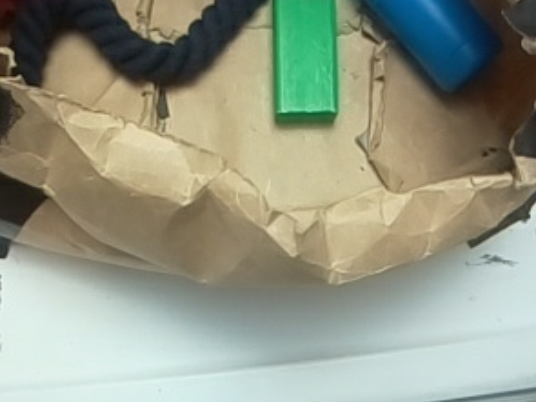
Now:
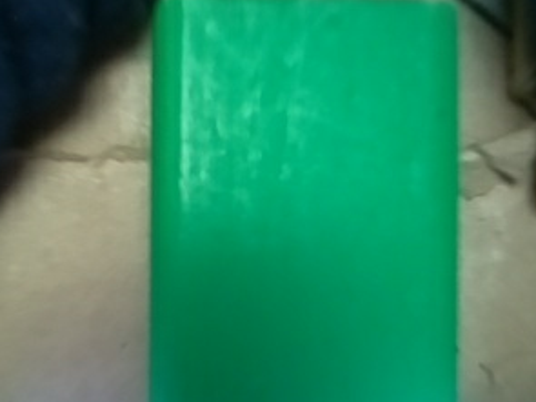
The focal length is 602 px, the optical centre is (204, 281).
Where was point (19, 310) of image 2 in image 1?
[240, 60]
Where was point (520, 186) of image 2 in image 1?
[358, 30]
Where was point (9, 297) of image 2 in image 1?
[237, 57]
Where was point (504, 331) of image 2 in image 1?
[355, 64]
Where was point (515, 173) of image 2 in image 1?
[356, 27]
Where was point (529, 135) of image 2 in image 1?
[358, 17]
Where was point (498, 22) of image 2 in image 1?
out of view
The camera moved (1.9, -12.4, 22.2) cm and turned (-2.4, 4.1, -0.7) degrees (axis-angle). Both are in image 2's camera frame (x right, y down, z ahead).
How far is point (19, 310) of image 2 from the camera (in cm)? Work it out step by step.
In image 1: (240, 60)
Lens distortion: small
With the camera's turn undone = (240, 60) rotated by (2.4, -4.1, 0.7) degrees = (200, 32)
Disparity in y = 32 - 310 = -278 px
Pixels from centre = 32 - 281 = -249 px
Depth = (focal length · move down - pixels from centre · move ahead) / disparity = (602 · (-12.4) - (-249) · 22.2) / (-278) = (-7464.8 - (-5527.8)) / (-278) = -1937 / (-278) = 7.0 cm
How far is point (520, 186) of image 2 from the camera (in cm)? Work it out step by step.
In image 1: (358, 30)
Lens distortion: too large to triangulate
Depth by eye ≈ 7.0 cm
